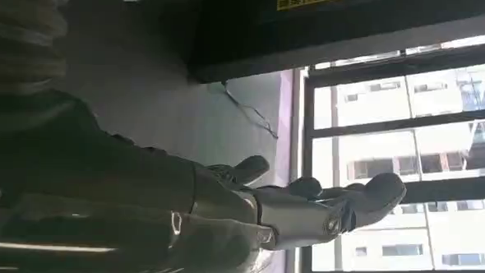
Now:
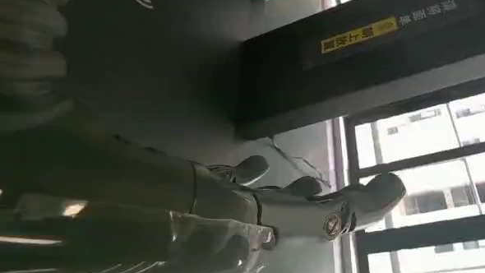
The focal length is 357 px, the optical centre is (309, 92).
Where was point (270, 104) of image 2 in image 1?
[224, 52]
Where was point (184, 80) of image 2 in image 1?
[141, 19]
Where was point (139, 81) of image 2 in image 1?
[96, 14]
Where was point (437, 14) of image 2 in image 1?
out of view
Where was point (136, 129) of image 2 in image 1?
[90, 59]
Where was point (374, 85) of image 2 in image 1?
[319, 44]
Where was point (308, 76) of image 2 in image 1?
[262, 30]
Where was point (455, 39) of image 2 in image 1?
[395, 12]
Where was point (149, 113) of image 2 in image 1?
[104, 46]
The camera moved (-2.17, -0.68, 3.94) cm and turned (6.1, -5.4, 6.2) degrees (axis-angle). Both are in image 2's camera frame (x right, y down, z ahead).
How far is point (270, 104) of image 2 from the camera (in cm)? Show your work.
Match in image 1: (224, 52)
Lens distortion: small
Without the rotation = (224, 52) rotated by (-6.1, 5.4, -6.2) degrees = (257, 98)
Parallax in x = 257 - 270 = -13 px
Pixels from centre = 257 - 309 = -52 px
Depth = (focal length × move right - pixels from centre × move ahead) / parallax = (357 × (-2.17) - (-52) × 3.94) / (-13) = (-774.69 - (-204.88)) / (-13) = -569.81 / (-13) = 43.8 cm
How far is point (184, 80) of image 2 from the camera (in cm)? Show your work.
Match in image 1: (141, 19)
Lens distortion: small
Without the rotation = (141, 19) rotated by (-6.1, 5.4, -6.2) degrees = (178, 76)
Parallax in x = 178 - 184 = -6 px, too small to triangulate
Depth by eye ≈ 37.8 cm
